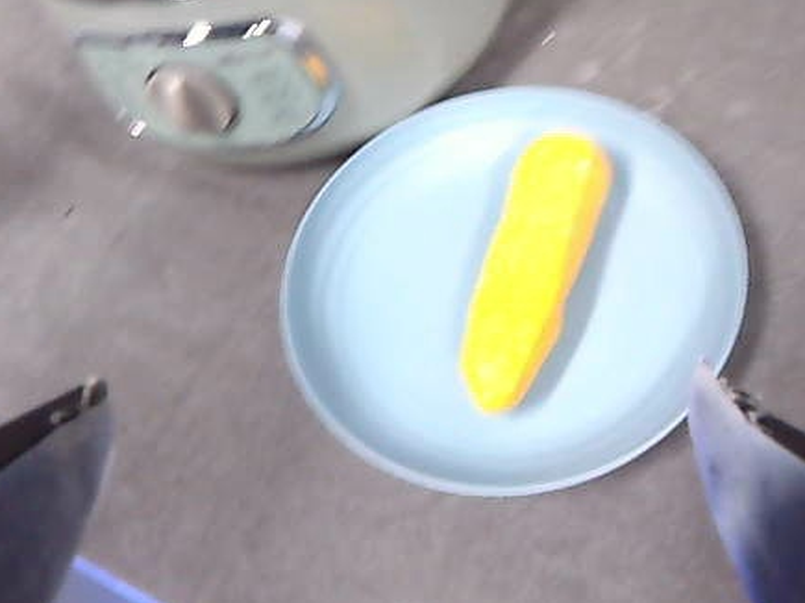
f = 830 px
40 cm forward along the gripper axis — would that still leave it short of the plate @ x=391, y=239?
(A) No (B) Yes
(A) No
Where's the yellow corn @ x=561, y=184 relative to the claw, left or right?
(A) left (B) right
(B) right
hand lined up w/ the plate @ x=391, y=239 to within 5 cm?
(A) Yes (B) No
(B) No
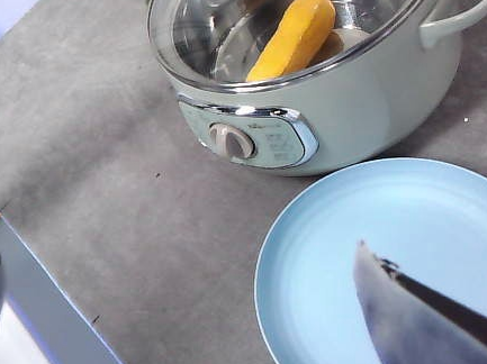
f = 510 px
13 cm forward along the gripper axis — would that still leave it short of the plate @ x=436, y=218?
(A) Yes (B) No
(A) Yes
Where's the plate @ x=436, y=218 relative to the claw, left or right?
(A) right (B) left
(A) right
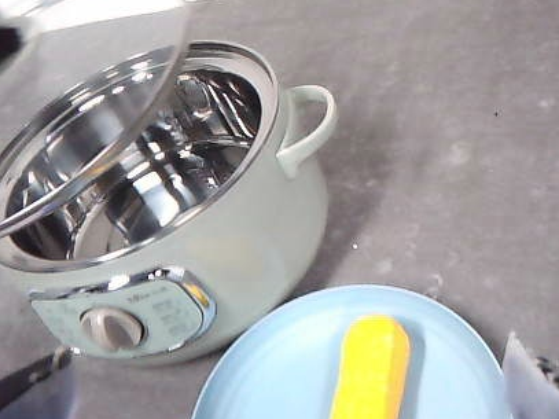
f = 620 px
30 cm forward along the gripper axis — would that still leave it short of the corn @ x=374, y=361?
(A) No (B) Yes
(A) No
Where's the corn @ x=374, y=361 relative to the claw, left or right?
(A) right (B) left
(A) right
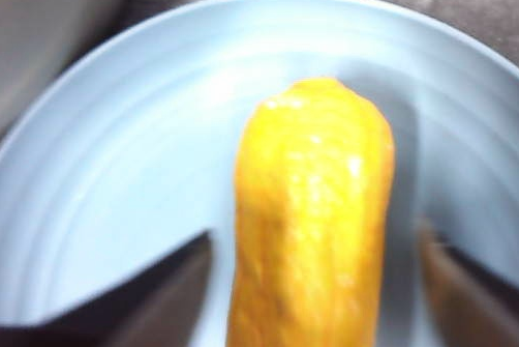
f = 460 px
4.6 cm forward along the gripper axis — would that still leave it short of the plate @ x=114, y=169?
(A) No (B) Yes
(A) No
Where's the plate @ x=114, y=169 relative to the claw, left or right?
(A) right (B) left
(B) left
